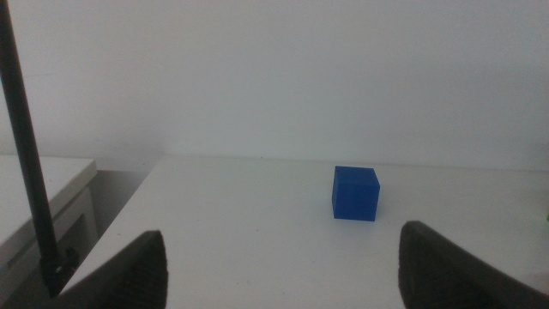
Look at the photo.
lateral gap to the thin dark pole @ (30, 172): Left by 27.7cm
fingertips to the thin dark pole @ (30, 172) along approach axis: 30.2cm
